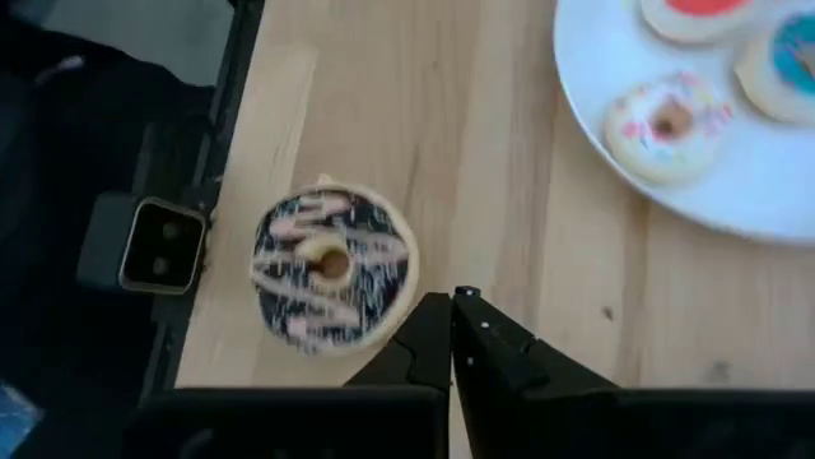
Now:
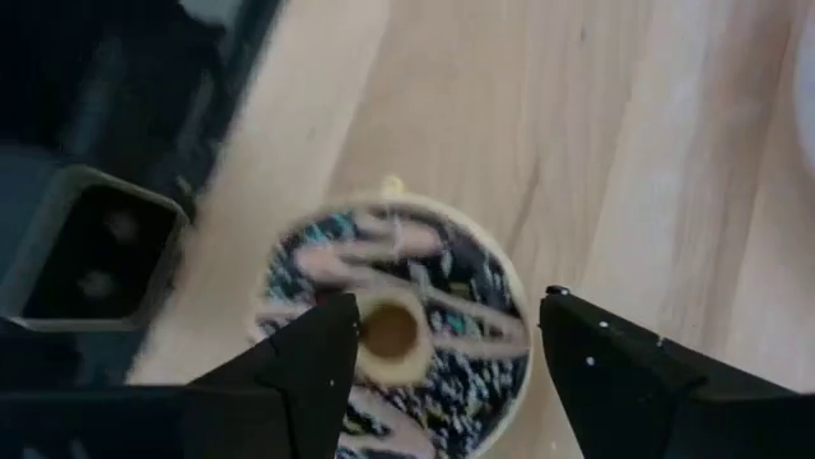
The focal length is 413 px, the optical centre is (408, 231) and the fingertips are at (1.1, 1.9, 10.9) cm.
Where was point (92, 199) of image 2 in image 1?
[147, 213]
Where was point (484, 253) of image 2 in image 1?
[374, 204]
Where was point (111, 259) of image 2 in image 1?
[167, 250]
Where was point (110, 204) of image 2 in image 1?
[161, 220]
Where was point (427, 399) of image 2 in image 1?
[351, 293]
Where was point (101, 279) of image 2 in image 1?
[163, 262]
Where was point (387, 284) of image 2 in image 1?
[323, 232]
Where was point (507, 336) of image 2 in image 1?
[392, 248]
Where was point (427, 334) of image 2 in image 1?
[348, 257]
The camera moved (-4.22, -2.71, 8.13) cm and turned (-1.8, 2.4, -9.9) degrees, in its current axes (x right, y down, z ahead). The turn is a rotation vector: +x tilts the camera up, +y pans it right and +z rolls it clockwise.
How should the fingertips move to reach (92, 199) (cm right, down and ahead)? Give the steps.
Same point in image 1: (147, 213)
Lens distortion: small
With the camera's turn undone = (147, 213) rotated by (1.8, -2.4, 9.9) degrees = (130, 152)
Disparity in y = 152 − 199 = -47 px
Pixels from centre = 152 − 231 = -79 px
Depth = (focal length × move down − pixels from centre × move ahead) / disparity = (413 × (-2.71) − (-79) × 8.13) / (-47) = (-1119.23 − (-642.27)) / (-47) = -476.96 / (-47) = 10.1 cm
Right of the camera = (x − centre x) × depth / focal length = (92 − 408) × 10.1 / 413 = -7.7 cm
Down from the camera = (y − centre y) × depth / focal length = (199 − 231) × 10.1 / 413 = -0.8 cm
Offset = (right, down, depth) − fingertips = (-7.7, -0.8, 10.1) − (1.1, 1.9, 10.9) = (-8.8, -2.7, -0.8) cm
Is that point where the fingertips would close? no
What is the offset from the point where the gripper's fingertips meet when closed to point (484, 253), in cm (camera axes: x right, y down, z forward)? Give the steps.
Same point in image 1: (374, 204)
Lens distortion: small
With the camera's turn undone = (374, 204) rotated by (1.8, -2.4, 9.9) degrees = (363, 184)
Disparity in x = 363 − 484 = -121 px
Pixels from centre = 363 − 408 = -45 px
Depth = (focal length × move right − pixels from centre × move ahead) / disparity = (413 × (-4.22) − (-45) × 8.13) / (-121) = (-1742.86 − (-365.85)) / (-121) = -1377.01 / (-121) = 11.4 cm
Right of the camera = (x − centre x) × depth / focal length = (484 − 408) × 11.4 / 413 = 2.1 cm
Down from the camera = (y − centre y) × depth / focal length = (253 − 231) × 11.4 / 413 = 0.6 cm
Offset = (right, down, depth) − fingertips = (2.1, 0.6, 11.4) − (1.1, 1.9, 10.9) = (1.0, -1.3, 0.5) cm
Is that point where the fingertips would close? maybe
